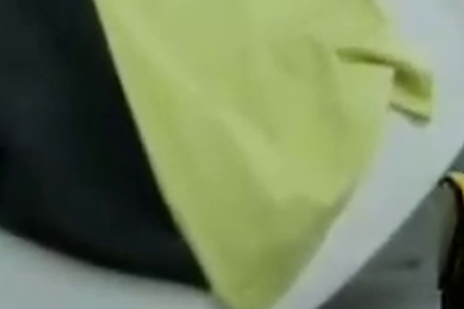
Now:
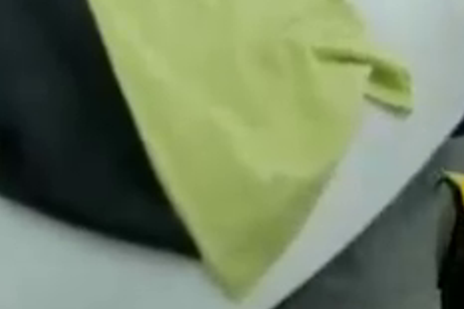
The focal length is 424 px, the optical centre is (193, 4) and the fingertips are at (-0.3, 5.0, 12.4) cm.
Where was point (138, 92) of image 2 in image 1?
[142, 92]
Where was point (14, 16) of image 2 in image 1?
[2, 0]
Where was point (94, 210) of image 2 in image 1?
[88, 236]
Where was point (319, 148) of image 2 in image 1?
[339, 162]
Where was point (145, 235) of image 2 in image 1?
[146, 264]
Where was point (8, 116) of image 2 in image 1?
out of view
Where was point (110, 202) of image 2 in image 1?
[107, 226]
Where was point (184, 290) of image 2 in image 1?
out of view
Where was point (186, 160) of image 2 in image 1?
[194, 173]
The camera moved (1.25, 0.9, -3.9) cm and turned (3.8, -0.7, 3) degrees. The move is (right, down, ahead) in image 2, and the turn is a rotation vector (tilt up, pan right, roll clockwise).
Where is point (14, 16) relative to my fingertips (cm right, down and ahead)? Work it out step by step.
Same point in image 1: (2, 0)
Lens distortion: large, but it mostly cancels out here
Without the rotation = (2, 0) rotated by (-3.8, 0.7, -3) degrees = (9, 38)
Parallax in y = 38 - 16 = 22 px
Pixels from centre = 38 - 4 = 34 px
Depth = (focal length * move down - pixels from centre * move ahead) / parallax = (424 * 0.9 - 34 * (-3.9)) / 22 = (381.6 - (-132.6)) / 22 = 514.2 / 22 = 23.4 cm
Right of the camera ~ -10.5 cm
Down from the camera ~ 0.7 cm
From the fingertips = (right, down, depth) - fingertips = (-10.5, 0.7, 23.4) - (-0.3, 5.0, 12.4) = (-10.2, -4.3, 11.0) cm
Would the fingertips close on that exact spot? no
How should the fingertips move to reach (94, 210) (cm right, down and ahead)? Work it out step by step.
Same point in image 1: (88, 236)
Lens distortion: too large to triangulate
Estimated depth ~ 19.3 cm
Right of the camera ~ -5.0 cm
Down from the camera ~ 10.4 cm
From the fingertips = (right, down, depth) - fingertips = (-5.0, 10.4, 19.3) - (-0.3, 5.0, 12.4) = (-4.7, 5.4, 6.9) cm
Would the fingertips close on that exact spot? no
